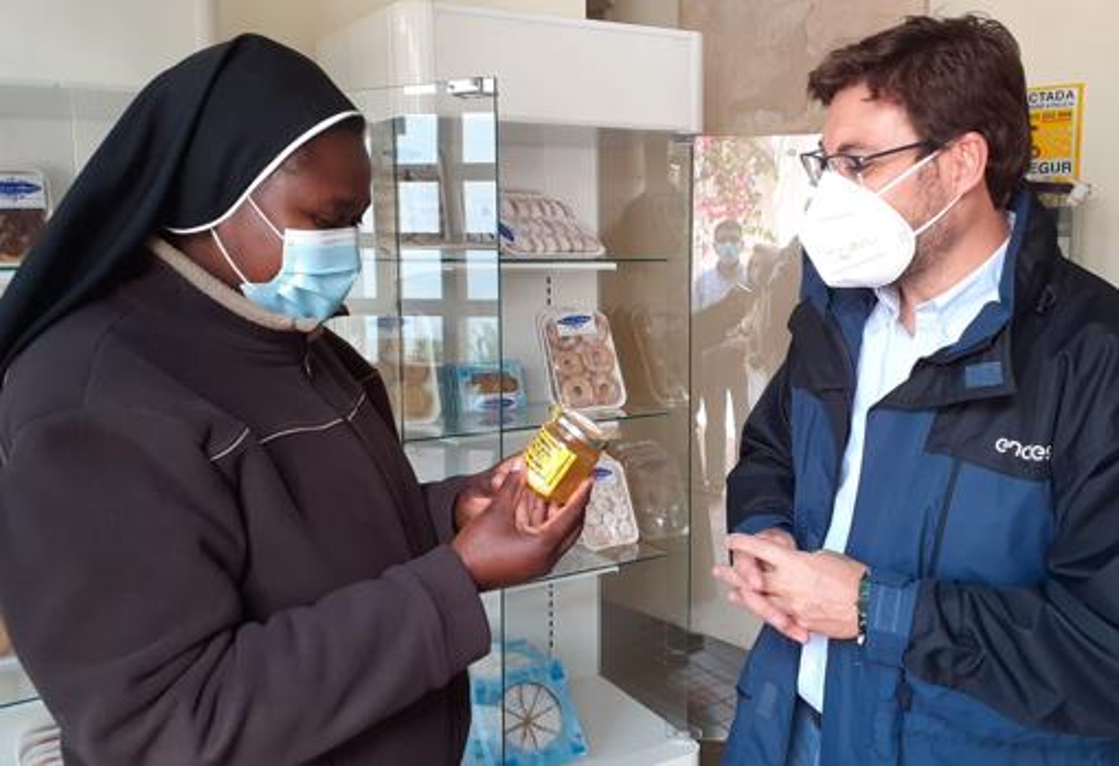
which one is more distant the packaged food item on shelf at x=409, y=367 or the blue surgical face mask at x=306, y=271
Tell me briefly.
Looks like the packaged food item on shelf.
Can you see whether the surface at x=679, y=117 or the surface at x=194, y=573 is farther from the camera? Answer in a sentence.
The surface at x=679, y=117 is further away.
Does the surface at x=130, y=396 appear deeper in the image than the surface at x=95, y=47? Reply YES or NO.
NO
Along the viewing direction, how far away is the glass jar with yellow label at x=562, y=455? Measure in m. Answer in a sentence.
The camera is 1.46 metres from the glass jar with yellow label at x=562, y=455.
